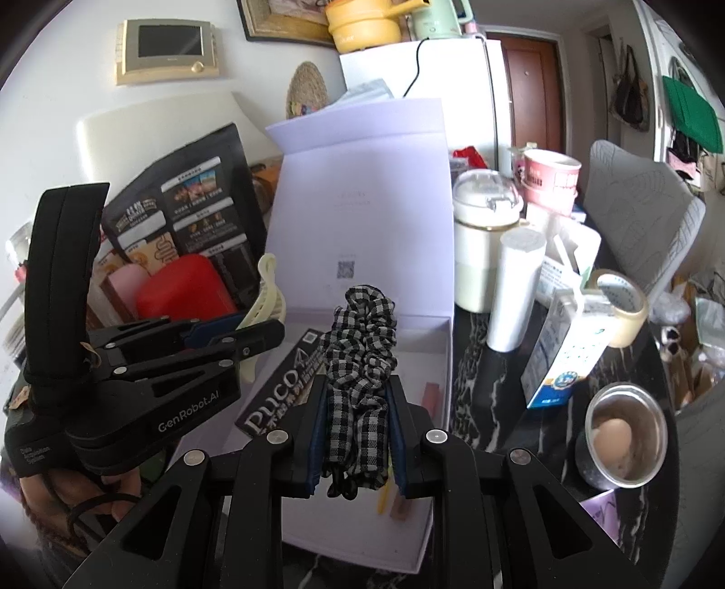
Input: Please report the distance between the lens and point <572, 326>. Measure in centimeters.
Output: About 14.9 cm
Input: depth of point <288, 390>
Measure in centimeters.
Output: About 22.8 cm
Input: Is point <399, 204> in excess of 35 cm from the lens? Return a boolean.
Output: False
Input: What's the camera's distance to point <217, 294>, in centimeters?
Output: About 26.1 cm
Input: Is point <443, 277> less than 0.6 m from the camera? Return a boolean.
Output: True
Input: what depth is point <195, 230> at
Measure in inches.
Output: About 11.6 in
